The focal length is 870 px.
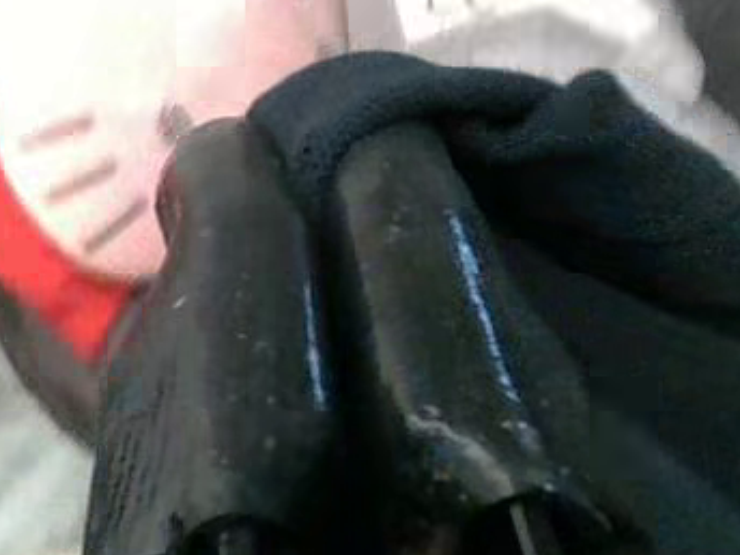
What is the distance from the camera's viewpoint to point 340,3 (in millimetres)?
884

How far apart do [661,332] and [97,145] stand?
699 millimetres

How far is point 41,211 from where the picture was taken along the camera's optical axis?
2.460 ft

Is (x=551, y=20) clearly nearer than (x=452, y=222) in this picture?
No

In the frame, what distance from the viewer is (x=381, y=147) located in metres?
0.078

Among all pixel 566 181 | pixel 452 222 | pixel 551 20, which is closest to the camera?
pixel 452 222

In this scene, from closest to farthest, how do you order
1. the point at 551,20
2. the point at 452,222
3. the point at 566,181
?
the point at 452,222 < the point at 566,181 < the point at 551,20

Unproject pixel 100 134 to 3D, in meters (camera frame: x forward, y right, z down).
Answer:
(0.740, -0.238, -0.126)

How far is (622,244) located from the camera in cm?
10.4

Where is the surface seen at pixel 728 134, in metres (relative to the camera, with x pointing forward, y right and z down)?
(0.691, 0.266, -0.109)

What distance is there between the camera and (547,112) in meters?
0.094

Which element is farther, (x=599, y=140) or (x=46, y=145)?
(x=46, y=145)

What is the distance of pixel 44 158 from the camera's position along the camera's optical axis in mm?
737

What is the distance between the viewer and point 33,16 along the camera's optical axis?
2.398ft

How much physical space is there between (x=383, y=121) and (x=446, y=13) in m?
0.750

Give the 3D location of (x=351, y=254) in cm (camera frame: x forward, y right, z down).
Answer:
(6.8, -0.2, -0.2)

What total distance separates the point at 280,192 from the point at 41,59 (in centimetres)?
74.0

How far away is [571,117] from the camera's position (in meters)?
0.095

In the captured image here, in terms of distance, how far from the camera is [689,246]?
0.347ft

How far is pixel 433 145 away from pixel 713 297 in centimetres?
4.7
